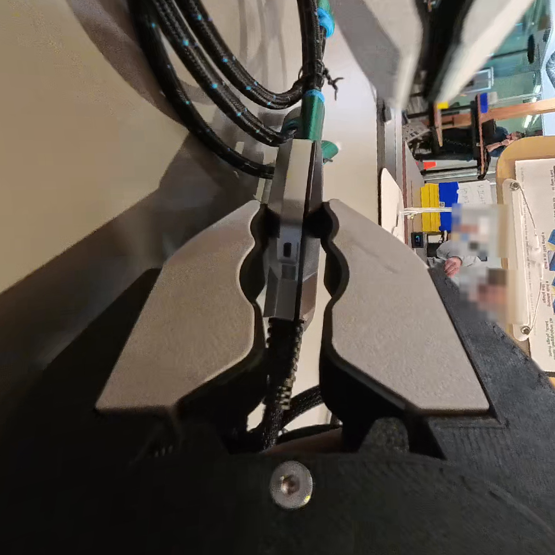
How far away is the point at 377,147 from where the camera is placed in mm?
453

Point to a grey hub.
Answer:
[289,246]

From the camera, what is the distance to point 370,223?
0.110m

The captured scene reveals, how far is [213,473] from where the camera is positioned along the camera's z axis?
0.056 metres

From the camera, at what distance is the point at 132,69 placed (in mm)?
124

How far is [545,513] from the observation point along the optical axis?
0.053 meters

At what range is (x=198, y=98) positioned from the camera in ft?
0.504

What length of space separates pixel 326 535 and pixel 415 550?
11 mm

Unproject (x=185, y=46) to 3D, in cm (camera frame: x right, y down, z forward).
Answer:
(-3.0, -7.7, 11.4)

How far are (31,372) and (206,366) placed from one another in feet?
0.191

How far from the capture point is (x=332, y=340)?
77mm

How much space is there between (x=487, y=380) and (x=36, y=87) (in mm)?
128

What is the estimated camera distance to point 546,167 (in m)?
0.469

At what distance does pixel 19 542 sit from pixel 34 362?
0.191ft

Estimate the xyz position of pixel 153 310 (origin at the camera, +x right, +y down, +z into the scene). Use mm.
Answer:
(-27, 6, 86)
